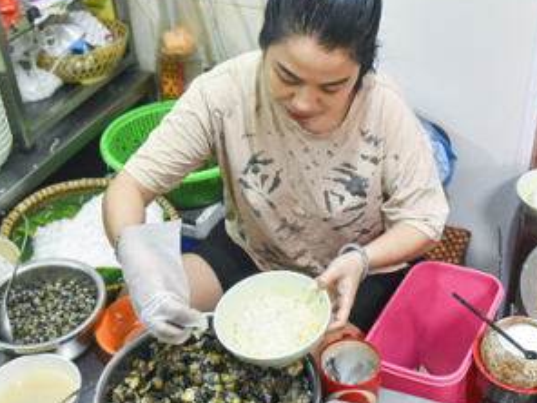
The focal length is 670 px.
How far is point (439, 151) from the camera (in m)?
2.805
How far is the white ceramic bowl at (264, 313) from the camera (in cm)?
182.0
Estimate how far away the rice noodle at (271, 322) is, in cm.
177.9
